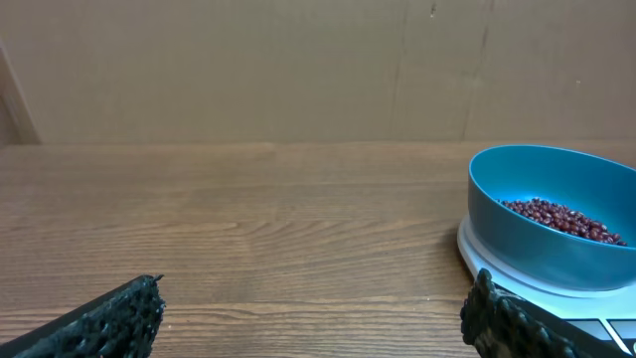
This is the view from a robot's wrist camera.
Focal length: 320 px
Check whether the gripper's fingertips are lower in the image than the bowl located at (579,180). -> yes
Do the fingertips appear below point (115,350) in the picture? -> no
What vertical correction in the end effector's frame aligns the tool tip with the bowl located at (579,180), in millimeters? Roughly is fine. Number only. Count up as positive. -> -76
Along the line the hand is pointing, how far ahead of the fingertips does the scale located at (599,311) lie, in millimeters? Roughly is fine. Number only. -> 120
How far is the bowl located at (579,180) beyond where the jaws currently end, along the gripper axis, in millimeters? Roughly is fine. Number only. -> 232
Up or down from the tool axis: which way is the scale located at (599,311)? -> down
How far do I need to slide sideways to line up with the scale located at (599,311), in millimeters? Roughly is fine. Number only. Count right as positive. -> 232
